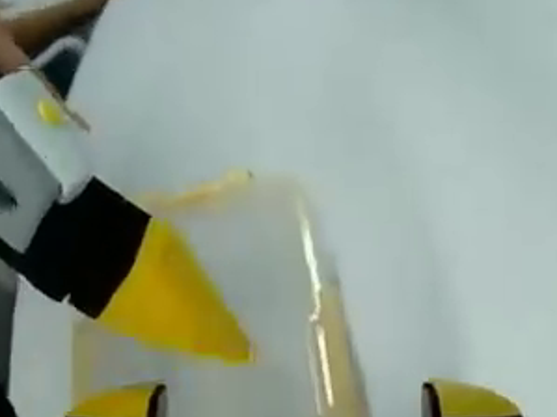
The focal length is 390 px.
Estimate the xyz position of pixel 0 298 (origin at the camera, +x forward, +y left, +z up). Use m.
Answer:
(0.284, 0.249, -0.082)

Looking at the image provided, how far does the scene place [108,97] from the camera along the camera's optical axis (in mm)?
370

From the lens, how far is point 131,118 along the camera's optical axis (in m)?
0.34

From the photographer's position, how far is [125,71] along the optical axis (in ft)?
1.27

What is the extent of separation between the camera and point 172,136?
31.1 centimetres

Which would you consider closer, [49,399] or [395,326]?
[395,326]

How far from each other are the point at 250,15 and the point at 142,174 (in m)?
0.20

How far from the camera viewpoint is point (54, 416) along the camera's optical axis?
216 millimetres

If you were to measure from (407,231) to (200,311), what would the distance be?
158 millimetres

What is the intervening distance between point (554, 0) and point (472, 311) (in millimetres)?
336

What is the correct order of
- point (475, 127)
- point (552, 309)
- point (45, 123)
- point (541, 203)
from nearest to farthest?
point (45, 123)
point (552, 309)
point (541, 203)
point (475, 127)

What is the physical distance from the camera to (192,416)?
0.653 ft

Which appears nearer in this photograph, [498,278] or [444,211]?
[498,278]

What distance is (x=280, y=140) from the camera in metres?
0.28

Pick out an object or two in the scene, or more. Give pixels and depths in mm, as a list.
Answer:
- container (246, 375): 204 mm

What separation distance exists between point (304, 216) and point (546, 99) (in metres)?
0.20

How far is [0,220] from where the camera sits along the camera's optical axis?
0.07 meters

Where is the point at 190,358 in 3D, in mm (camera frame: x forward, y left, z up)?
(217, 52, -88)
